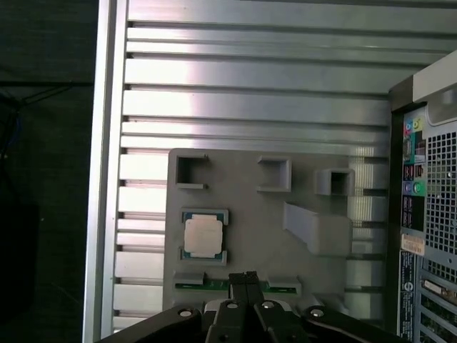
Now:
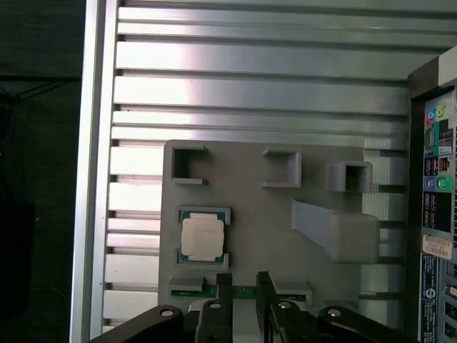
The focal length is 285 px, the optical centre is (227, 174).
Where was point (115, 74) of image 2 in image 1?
[124, 88]
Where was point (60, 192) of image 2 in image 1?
[64, 193]
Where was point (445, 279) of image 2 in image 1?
[421, 274]
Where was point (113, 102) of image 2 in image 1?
[122, 114]
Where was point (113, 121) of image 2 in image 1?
[122, 131]
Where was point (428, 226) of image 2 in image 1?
[405, 226]
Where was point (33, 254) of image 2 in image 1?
[38, 254]
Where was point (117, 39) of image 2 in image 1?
[126, 57]
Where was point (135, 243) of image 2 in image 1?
[142, 241]
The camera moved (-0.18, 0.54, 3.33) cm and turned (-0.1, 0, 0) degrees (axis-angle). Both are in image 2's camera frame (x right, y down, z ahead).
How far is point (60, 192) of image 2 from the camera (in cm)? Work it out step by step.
In image 1: (64, 193)
Lens distortion: small
Without the rotation = (64, 193) rotated by (0.1, 0, 0) degrees = (64, 193)
Parallax in x = 64 - 60 = 4 px, too small to triangulate
Depth ≈ 116.9 cm
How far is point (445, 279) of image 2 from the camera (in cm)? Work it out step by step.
In image 1: (421, 274)
Lens distortion: small
Without the rotation = (421, 274) rotated by (0.1, 0, 0) degrees = (421, 273)
Parallax in x = 421 - 445 = -24 px
Pixels from centre = 421 - 227 = 194 px
Depth = (focal length * move right - pixels from centre * move ahead) / parallax = (285 * (-0.18) - 194 * 3.33) / (-24) = (-51.3 - 646.02) / (-24) = -697.32 / (-24) = 29.1 cm
